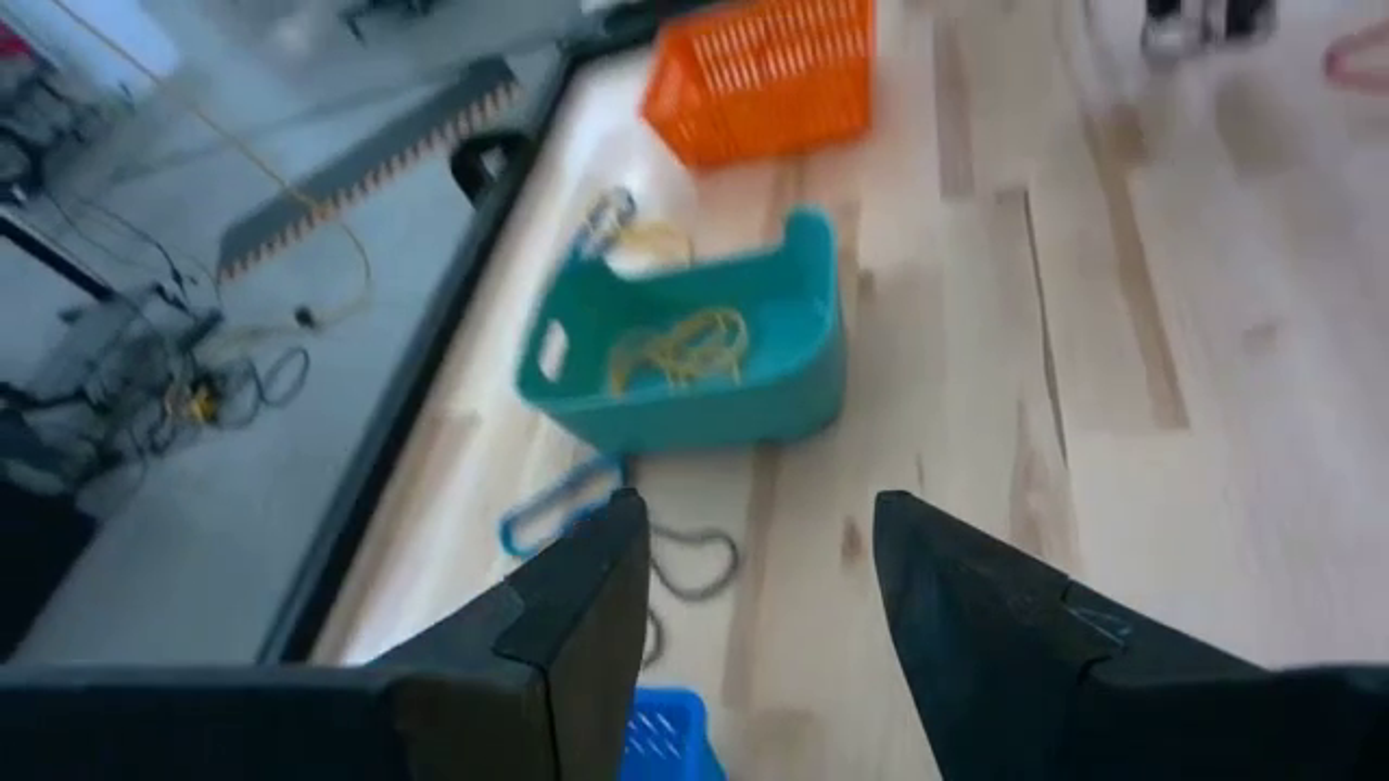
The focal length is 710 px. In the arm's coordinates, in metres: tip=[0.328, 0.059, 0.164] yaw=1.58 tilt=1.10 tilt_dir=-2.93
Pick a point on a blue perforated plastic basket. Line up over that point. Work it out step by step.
Blue perforated plastic basket: pixel (678, 723)
Spot straight below the gripper: (923, 772)
Error right in the image ≈ -0.068 m
Error up in the image ≈ 0.010 m
Image right, in the arm's axes = (cos(yaw), sin(yaw)) = (cos(1.58), sin(1.58)) = (-0.009, 1.000)
Image up, in the arm's axes = (-sin(yaw), cos(yaw)) = (-1.000, -0.009)
Move = error right * image right + error up * image up = -0.068 * (-0.009, 1.000) + 0.010 * (-1.000, -0.009) = (-0.009, -0.068) m
Goal = tip + move = (0.328, 0.059) + (-0.009, -0.068) = (0.319, -0.009) m
Distance to move = sqrt((-0.009)^2 + (-0.068)^2) = 0.069 m
Lined up to begin with (within 0.02 m)? 0.069 >= 0.02, so no
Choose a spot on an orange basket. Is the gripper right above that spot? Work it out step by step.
Orange basket: pixel (760, 87)
Spot straight below the gripper: (923, 772)
Error right in the image ≈ -0.013 m
Error up in the image ≈ 0.356 m
Image right, in the arm's axes = (cos(yaw), sin(yaw)) = (cos(1.58), sin(1.58)) = (-0.009, 1.000)
Image up, in the arm's axes = (-sin(yaw), cos(yaw)) = (-1.000, -0.009)
Move = error right * image right + error up * image up = -0.013 * (-0.009, 1.000) + 0.356 * (-1.000, -0.009) = (-0.356, -0.016) m
Goal = tip + move = (0.328, 0.059) + (-0.356, -0.016) = (-0.028, 0.043) m
Distance to move = sqrt((-0.356)^2 + (-0.016)^2) = 0.356 m
Lined up (within 0.02 m)? 0.356 >= 0.02, so no
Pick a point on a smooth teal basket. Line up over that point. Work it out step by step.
Smooth teal basket: pixel (769, 404)
Spot straight below the gripper: (923, 772)
Error right in the image ≈ -0.031 m
Error up in the image ≈ 0.133 m
Image right, in the arm's axes = (cos(yaw), sin(yaw)) = (cos(1.58), sin(1.58)) = (-0.009, 1.000)
Image up, in the arm's axes = (-sin(yaw), cos(yaw)) = (-1.000, -0.009)
Move = error right * image right + error up * image up = -0.031 * (-0.009, 1.000) + 0.133 * (-1.000, -0.009) = (-0.133, -0.032) m
Goal = tip + move = (0.328, 0.059) + (-0.133, -0.032) = (0.195, 0.027) m
Distance to move = sqrt((-0.133)^2 + (-0.032)^2) = 0.137 m
Lined up to begin with (within 0.02 m)? 0.137 >= 0.02, so no
